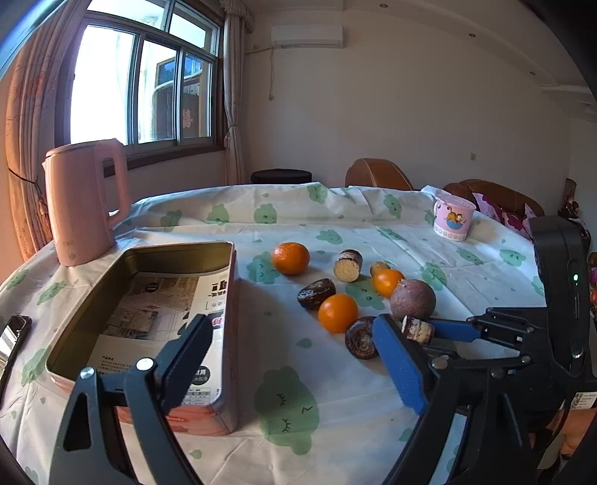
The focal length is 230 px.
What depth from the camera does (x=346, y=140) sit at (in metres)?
2.235

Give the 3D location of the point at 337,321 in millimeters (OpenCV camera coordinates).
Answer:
(39, 57, 187)

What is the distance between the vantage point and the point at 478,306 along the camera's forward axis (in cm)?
21.6

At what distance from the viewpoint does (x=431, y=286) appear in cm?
25.9

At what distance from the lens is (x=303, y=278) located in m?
0.277

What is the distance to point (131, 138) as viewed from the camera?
3.373ft

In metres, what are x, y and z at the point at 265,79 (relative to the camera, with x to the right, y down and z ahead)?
(-0.299, -1.986, 2.005)

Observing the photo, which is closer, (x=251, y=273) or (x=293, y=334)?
(x=293, y=334)

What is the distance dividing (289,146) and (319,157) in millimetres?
367

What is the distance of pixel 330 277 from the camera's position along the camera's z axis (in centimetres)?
28.2

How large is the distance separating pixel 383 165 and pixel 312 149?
46.10 inches

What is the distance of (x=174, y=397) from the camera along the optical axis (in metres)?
0.062

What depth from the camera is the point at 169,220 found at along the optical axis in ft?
1.278

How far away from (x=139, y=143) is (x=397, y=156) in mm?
2469

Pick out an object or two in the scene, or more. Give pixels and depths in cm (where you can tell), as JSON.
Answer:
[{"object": "cartoon-printed pink cup", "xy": [453, 220], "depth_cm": 39.0}, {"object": "floral cushion", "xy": [513, 221]}, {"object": "phone", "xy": [13, 337]}, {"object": "wood-framed sliding window", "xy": [146, 82]}, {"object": "round table", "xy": [373, 428], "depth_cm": 11.4}, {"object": "pink electric kettle", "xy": [84, 201]}]

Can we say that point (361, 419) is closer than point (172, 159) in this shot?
Yes

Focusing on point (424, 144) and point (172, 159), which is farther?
point (424, 144)

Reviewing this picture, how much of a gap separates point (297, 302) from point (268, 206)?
252 mm
